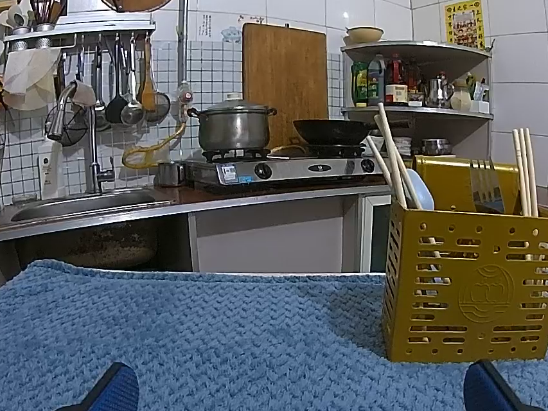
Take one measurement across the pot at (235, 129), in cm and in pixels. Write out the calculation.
Actual size ≈ 23.4 cm
Edges: (199, 129), (269, 125)
Size in pixels = √((269 - 199)² + (129 - 125)²) = 70 px
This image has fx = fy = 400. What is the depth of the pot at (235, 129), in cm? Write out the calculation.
Depth = focal length · actual size / size in pixels = 400 · 23.4 / 70 = 133.7 cm
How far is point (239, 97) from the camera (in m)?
1.58
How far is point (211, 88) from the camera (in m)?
1.51
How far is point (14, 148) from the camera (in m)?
1.16
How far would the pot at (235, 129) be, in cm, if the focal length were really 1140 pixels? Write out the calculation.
Depth = focal length · actual size / size in pixels = 1140 · 23.4 / 70 = 381.1 cm
